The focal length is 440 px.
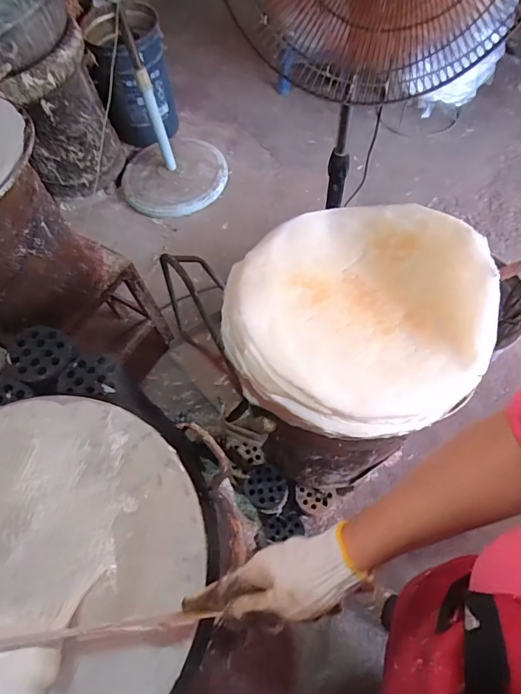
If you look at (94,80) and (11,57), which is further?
(94,80)

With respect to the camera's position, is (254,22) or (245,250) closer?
(254,22)

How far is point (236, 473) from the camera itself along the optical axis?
3.655 feet

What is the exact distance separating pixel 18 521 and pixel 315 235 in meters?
0.58

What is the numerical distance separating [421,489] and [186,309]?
1.28 m

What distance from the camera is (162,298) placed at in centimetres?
166.7

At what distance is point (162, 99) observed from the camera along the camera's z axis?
2.00 m

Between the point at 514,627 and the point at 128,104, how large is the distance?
230.8cm

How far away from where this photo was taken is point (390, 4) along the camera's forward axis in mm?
597

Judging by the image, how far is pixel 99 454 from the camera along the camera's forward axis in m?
0.53

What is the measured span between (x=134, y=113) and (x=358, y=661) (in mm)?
2271

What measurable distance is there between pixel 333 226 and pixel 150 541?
1.800ft

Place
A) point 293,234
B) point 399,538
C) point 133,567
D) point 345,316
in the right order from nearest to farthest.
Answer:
point 399,538
point 133,567
point 345,316
point 293,234

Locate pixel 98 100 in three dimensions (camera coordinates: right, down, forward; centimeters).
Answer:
(-72.0, -109.6, 194.8)

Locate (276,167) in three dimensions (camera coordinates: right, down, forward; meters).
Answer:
(0.073, -0.802, 1.951)

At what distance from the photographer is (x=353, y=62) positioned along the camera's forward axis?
2.210ft

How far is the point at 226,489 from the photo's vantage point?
94.7cm

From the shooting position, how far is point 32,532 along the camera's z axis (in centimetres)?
48.4

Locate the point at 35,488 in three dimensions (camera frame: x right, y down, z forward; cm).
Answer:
(-26.1, 16.4, 50.6)

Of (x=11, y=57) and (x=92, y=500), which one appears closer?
(x=92, y=500)

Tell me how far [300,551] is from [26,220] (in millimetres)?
807

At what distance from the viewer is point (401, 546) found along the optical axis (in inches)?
14.52

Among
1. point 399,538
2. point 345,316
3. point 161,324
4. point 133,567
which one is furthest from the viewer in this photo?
point 161,324
